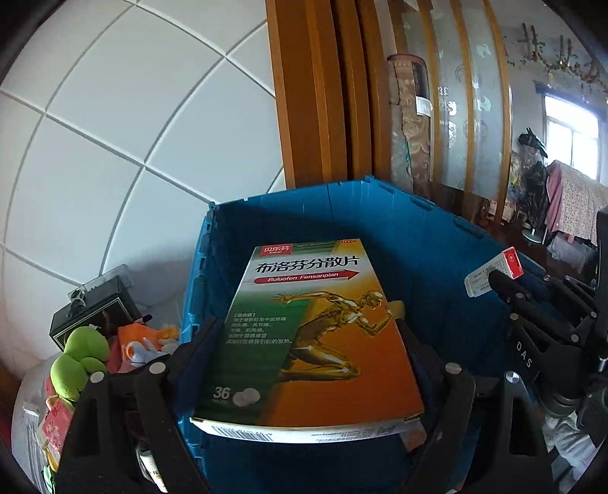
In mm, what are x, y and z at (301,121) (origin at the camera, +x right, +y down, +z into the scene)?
(-11, -426, 640)

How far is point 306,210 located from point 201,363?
50.5cm

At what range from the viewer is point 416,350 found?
82 mm

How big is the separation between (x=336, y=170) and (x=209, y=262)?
0.612 meters

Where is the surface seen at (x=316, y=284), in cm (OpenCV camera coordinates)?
(0.7, 1.5, 13.4)

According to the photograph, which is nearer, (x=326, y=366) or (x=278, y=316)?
(x=326, y=366)

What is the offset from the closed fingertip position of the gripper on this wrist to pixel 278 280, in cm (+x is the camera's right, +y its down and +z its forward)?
(-1.5, -2.2, 0.9)

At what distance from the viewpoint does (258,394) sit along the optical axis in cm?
7.6

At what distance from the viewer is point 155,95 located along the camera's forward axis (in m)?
0.429

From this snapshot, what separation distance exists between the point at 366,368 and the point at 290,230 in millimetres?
501

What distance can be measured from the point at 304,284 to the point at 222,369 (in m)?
0.067

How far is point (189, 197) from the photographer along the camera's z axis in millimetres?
625

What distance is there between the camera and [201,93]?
0.509m

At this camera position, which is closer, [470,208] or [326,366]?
[326,366]

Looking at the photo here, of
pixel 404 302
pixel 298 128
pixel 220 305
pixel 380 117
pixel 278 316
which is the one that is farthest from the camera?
pixel 380 117

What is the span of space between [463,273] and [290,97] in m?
0.649

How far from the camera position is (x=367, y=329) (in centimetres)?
10.0

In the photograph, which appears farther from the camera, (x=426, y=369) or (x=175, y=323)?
(x=175, y=323)

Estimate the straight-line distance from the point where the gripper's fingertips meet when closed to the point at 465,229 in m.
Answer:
0.314

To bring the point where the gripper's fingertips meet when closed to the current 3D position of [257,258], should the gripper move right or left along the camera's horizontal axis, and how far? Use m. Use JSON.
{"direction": "left", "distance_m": 0.033}

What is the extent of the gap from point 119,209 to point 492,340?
89.1 centimetres

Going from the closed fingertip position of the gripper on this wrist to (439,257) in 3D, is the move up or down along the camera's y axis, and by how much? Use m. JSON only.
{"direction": "up", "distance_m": 0.036}

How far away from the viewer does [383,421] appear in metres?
0.062

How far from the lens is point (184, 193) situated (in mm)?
610

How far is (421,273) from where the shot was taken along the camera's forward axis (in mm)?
419

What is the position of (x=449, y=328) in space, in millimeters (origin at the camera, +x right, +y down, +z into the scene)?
(266, 128, 356)

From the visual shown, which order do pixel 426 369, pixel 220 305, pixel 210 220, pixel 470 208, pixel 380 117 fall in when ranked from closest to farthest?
pixel 426 369, pixel 220 305, pixel 210 220, pixel 380 117, pixel 470 208
